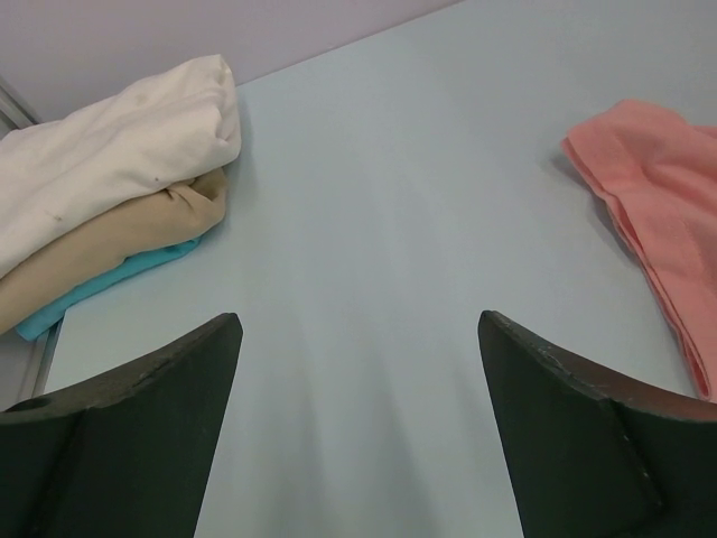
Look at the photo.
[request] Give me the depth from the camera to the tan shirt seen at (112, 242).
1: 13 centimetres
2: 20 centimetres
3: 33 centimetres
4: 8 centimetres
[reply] 3
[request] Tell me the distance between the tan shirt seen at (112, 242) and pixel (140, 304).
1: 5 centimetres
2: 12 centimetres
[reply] 1
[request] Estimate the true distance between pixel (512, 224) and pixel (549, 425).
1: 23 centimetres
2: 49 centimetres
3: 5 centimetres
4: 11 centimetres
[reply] 1
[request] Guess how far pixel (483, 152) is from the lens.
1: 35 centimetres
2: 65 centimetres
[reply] 1
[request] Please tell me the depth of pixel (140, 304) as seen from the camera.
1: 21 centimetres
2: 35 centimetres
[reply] 2
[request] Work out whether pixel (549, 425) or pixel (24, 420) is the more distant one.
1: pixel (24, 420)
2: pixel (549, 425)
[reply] 2
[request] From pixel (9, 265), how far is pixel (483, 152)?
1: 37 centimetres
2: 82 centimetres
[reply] 1
